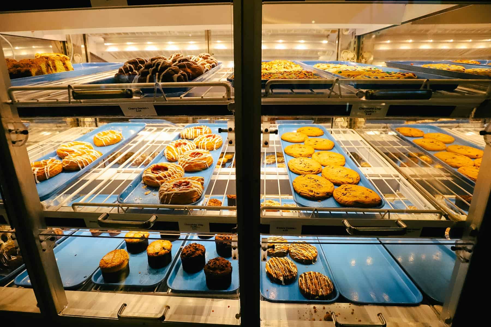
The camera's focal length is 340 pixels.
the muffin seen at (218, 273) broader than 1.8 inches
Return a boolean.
true
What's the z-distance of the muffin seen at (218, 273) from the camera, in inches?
approximately 31.6 inches
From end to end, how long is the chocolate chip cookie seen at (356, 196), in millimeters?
approximately 106 millimeters
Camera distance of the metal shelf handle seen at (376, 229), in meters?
approximately 0.646 meters
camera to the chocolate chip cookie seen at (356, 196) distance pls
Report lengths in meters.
approximately 0.734 meters
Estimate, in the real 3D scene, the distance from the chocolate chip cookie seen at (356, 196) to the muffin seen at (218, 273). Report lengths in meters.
approximately 0.363 meters
